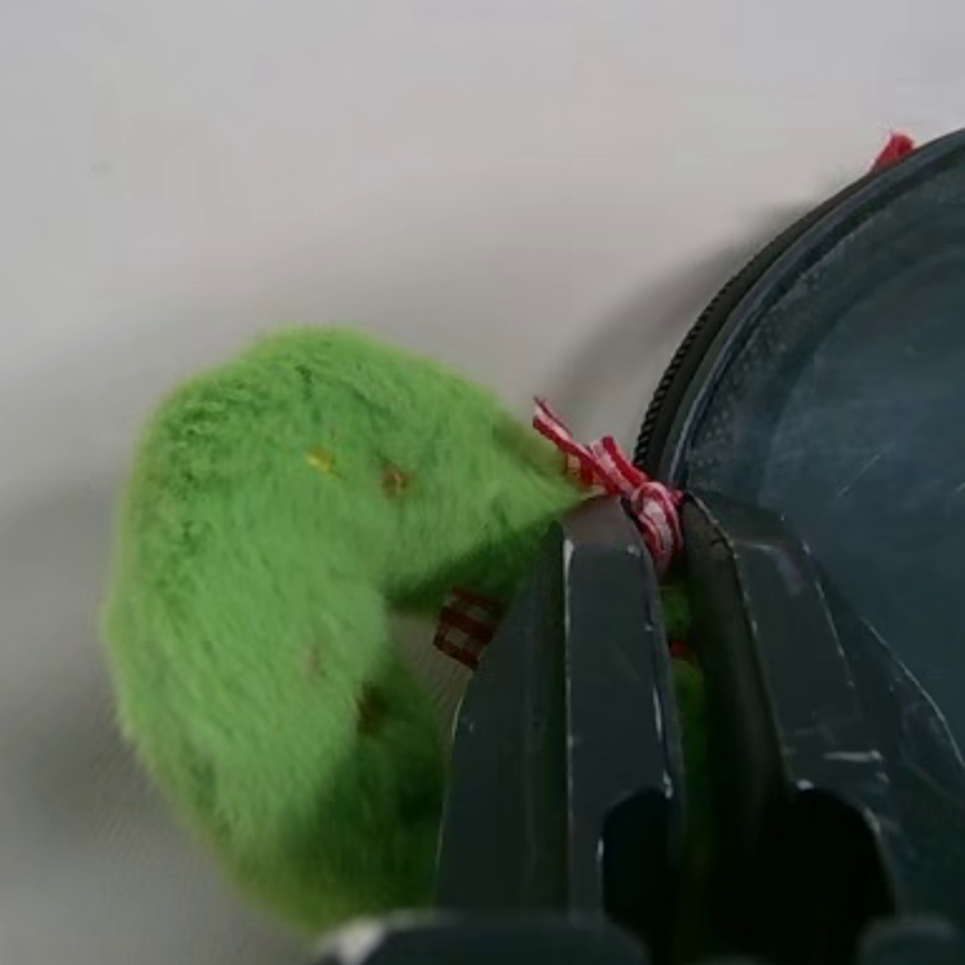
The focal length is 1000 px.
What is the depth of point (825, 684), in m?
0.07
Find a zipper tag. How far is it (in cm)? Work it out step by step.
Pixel: (310, 566)
Edges: (212, 845), (410, 353)
Size in the image = √((410 − 212)² + (845 − 353)²) = 530 px
Actual size ≈ 5.0 cm
Depth = focal length × actual size ÷ size in the image = 1000 × 5.0 ÷ 530 = 9.4 cm
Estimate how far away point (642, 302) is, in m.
0.15
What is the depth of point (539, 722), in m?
0.07
